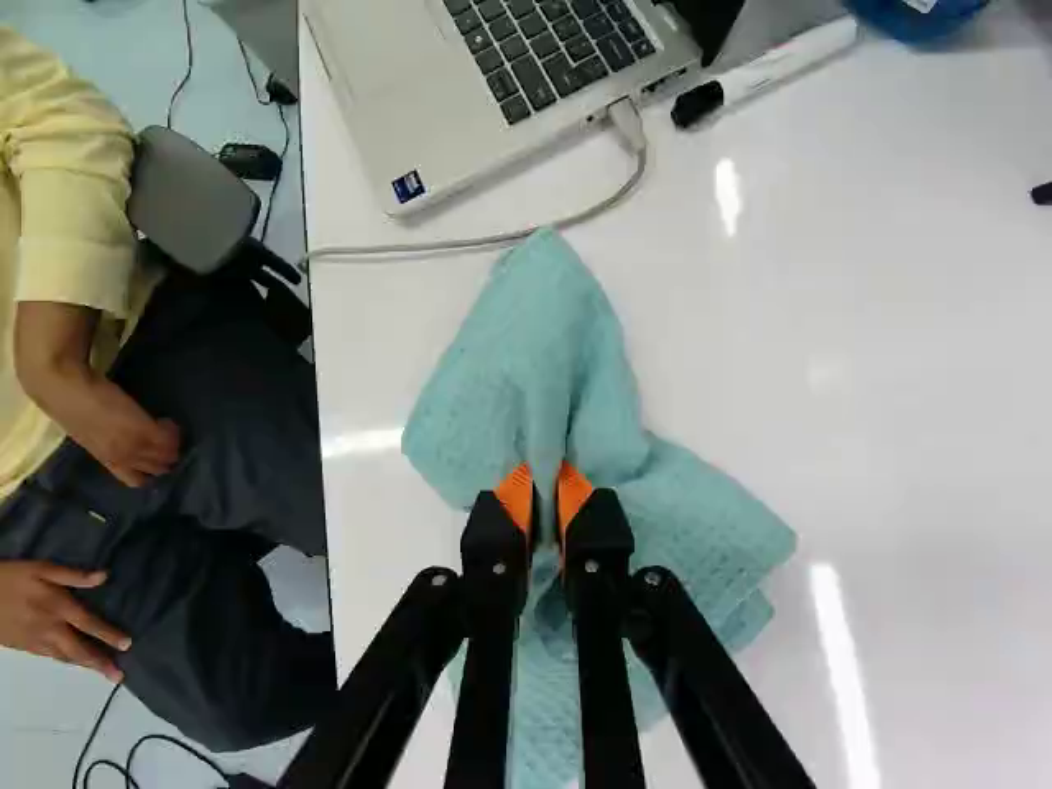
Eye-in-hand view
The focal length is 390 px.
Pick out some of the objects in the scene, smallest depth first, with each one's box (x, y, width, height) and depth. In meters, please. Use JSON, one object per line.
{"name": "small black object", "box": [671, 81, 54, 49], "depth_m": 0.228}
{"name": "grey cable", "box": [298, 145, 350, 126], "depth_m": 0.233}
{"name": "small black object", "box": [597, 33, 37, 39], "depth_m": 0.238}
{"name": "small black object", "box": [513, 58, 43, 54], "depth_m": 0.241}
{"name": "small black object", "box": [501, 94, 30, 31], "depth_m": 0.241}
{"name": "small black object", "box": [487, 69, 31, 33], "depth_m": 0.245}
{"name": "small black object", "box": [531, 33, 28, 26], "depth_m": 0.246}
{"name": "small black object", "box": [500, 36, 28, 26], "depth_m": 0.248}
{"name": "small black object", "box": [475, 48, 28, 26], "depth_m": 0.249}
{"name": "silver laptop", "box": [304, 0, 396, 215], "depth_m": 0.251}
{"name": "small black object", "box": [490, 15, 26, 26], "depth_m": 0.252}
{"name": "small black object", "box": [465, 30, 26, 24], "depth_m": 0.253}
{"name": "gray office chair", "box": [127, 127, 184, 218], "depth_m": 0.353}
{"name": "small black object", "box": [217, 143, 66, 38], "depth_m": 1.179}
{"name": "small black object", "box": [265, 74, 33, 33], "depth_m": 1.228}

